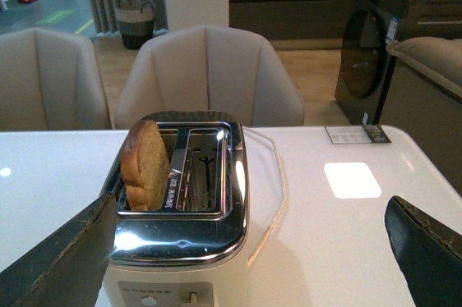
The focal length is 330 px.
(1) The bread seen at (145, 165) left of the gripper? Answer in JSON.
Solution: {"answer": true}
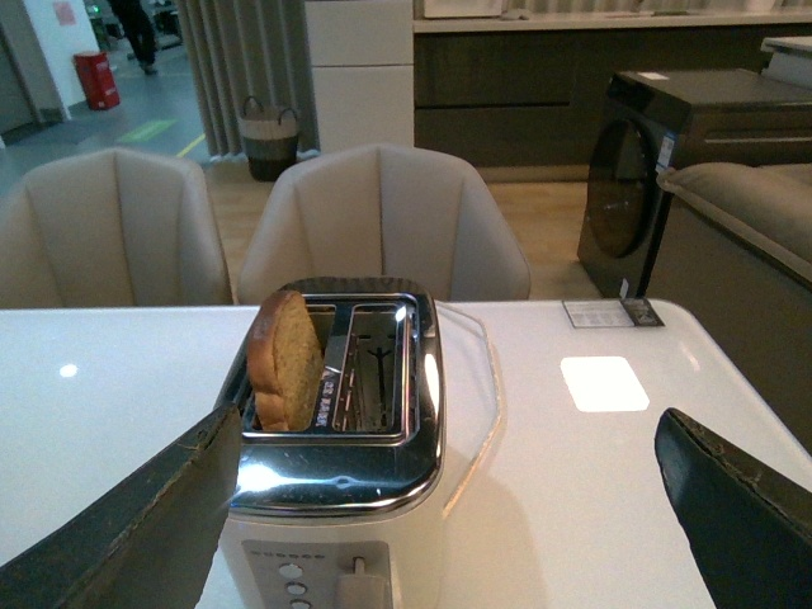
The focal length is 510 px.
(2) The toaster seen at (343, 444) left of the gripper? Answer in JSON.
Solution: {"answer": true}
